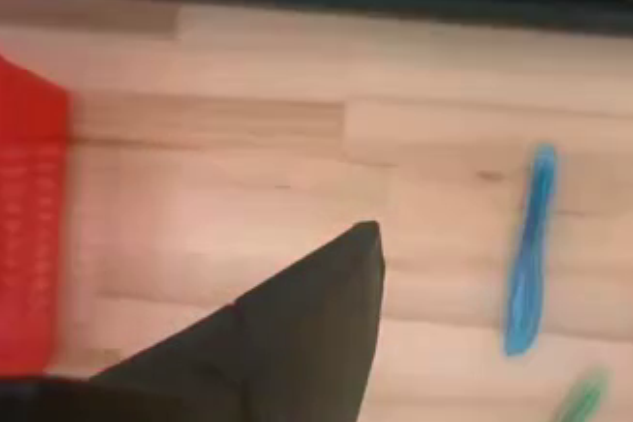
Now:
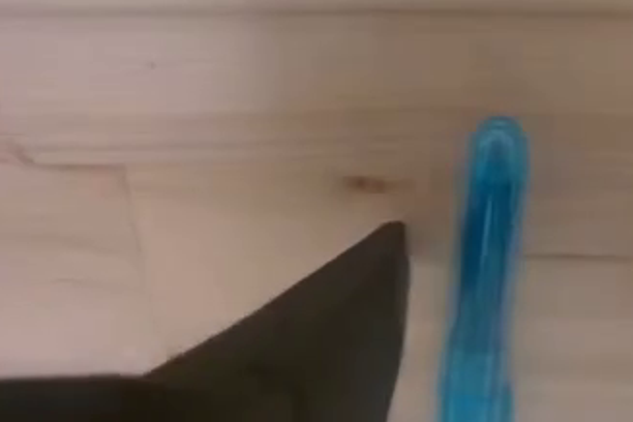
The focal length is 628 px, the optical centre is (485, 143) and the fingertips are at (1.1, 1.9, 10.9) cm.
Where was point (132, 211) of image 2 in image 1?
[386, 185]
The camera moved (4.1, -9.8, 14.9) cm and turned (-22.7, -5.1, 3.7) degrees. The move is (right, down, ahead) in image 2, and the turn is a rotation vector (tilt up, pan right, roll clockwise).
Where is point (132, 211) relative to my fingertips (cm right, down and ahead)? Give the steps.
Same point in image 1: (386, 185)
Lens distortion: small
Corrected for the turn = (386, 185) rotated by (22.7, 5.1, -3.7) degrees = (434, -66)
Disparity in x = 434 - 132 = 302 px
Pixels from centre = 434 - 485 = -51 px
Depth = (focal length × move right - pixels from centre × move ahead) / disparity = (628 × 4.1 - (-51) × 14.9) / 302 = (2574.8 - (-759.9)) / 302 = 3334.7 / 302 = 11.0 cm
Right of the camera = (x - centre x) × depth / focal length = (132 - 485) × 11.0 / 628 = -6.2 cm
Down from the camera = (y - centre y) × depth / focal length = (211 - 143) × 11.0 / 628 = 1.2 cm
Offset = (right, down, depth) - fingertips = (-6.2, 1.2, 11.0) - (1.1, 1.9, 10.9) = (-7.3, -0.7, 0.1) cm
Would closing now pinch that exact spot? no
